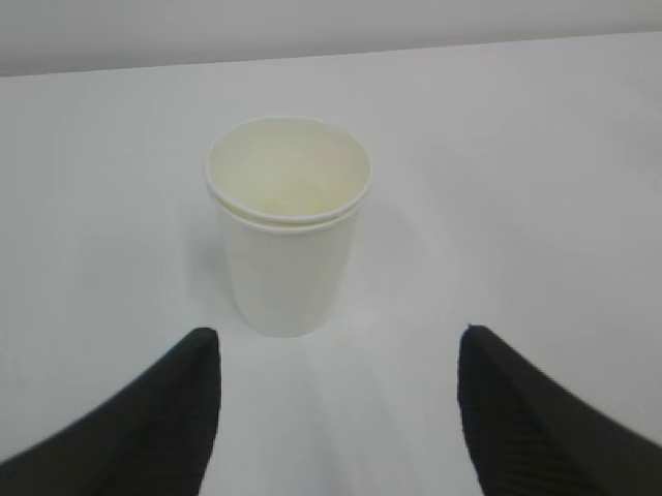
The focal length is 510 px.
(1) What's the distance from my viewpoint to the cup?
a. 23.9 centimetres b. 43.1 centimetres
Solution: a
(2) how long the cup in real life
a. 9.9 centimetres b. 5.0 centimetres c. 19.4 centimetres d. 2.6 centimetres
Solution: a
